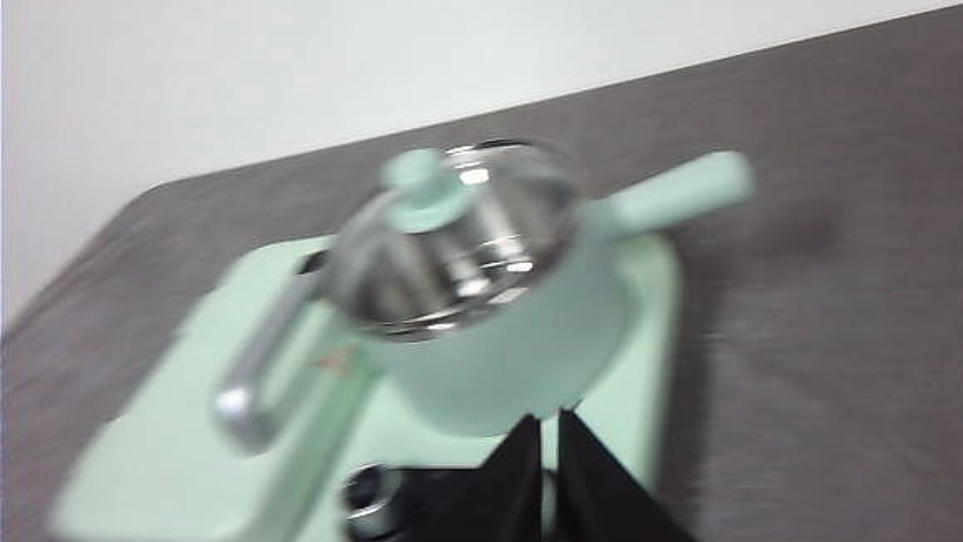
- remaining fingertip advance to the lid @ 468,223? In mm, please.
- Approximately 272 mm
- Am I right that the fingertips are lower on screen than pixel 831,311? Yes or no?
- Yes
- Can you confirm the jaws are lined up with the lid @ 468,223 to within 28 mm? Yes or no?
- No
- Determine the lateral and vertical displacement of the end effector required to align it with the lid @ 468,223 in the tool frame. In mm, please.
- 41 mm left, 54 mm down
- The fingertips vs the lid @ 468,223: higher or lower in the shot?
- Lower
